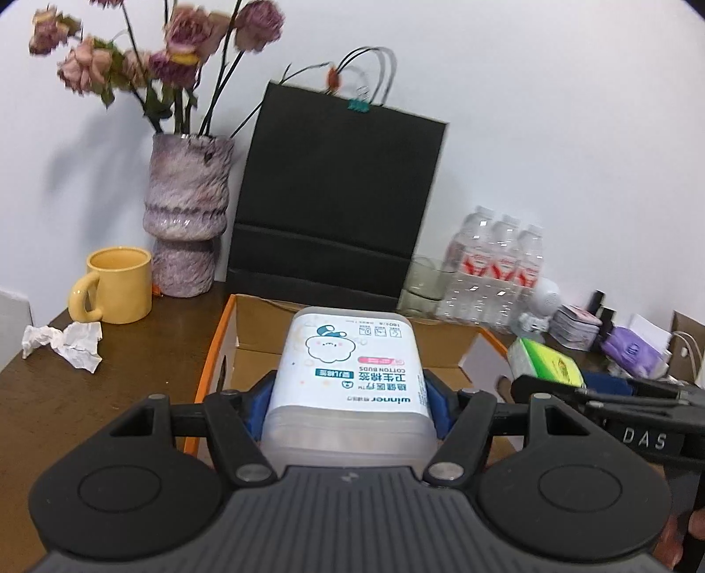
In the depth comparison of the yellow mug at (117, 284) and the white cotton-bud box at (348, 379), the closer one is the white cotton-bud box.
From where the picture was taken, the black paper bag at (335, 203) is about 426 mm away.
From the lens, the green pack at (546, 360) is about 179 mm away.
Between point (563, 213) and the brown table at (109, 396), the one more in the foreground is the brown table at (109, 396).
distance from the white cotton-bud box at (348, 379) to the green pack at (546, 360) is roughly 138 mm
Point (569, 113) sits 491 mm from the camera.
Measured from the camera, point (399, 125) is 395 mm away.
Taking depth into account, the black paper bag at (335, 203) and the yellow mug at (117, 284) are 300 mm apart.
